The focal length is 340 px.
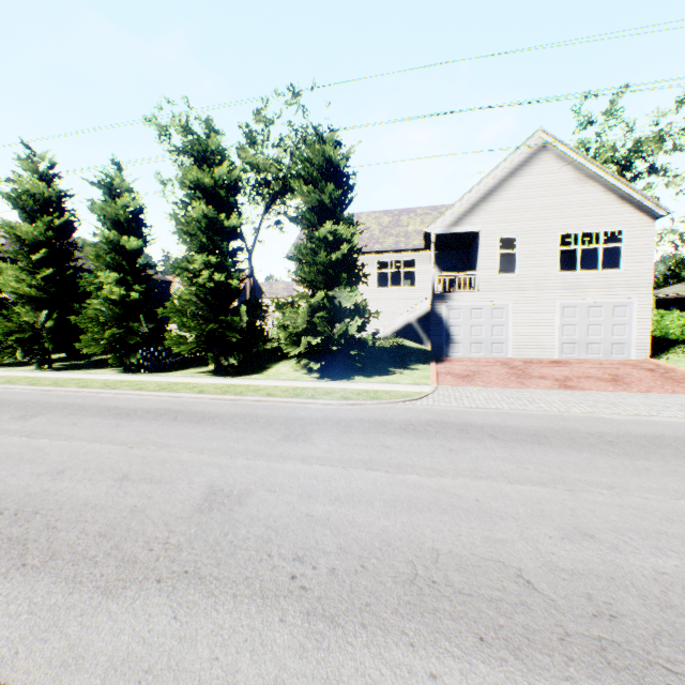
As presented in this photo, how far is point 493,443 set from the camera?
705cm

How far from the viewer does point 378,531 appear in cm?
420

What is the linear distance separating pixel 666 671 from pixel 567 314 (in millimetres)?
17756

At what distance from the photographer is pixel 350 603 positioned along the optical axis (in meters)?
3.15

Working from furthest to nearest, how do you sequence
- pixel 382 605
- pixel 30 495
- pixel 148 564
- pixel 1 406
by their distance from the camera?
pixel 1 406 → pixel 30 495 → pixel 148 564 → pixel 382 605

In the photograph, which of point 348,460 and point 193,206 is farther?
point 193,206

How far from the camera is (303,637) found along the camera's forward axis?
281cm

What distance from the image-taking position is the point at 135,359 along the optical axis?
17031mm

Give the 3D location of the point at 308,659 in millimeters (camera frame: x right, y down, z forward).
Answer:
(-259, 2436, 2629)

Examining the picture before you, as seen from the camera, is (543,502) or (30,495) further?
(30,495)

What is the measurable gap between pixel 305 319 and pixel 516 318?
36.5 feet

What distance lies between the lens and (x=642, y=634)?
2803 millimetres

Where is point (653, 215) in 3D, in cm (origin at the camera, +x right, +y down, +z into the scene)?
(1464, -597, 1612)

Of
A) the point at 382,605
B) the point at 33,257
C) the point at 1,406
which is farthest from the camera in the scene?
the point at 33,257

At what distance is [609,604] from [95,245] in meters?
21.3

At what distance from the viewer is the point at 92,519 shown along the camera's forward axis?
4504 millimetres

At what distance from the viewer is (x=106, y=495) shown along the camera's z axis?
5129 millimetres

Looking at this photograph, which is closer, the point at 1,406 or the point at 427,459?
the point at 427,459

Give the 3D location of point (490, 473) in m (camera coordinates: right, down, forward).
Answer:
(2.47, 2.18, 5.70)

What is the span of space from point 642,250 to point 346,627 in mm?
20743

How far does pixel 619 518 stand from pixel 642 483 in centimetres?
144

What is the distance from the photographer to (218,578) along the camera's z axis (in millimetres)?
3471

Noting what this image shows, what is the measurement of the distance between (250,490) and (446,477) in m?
3.12
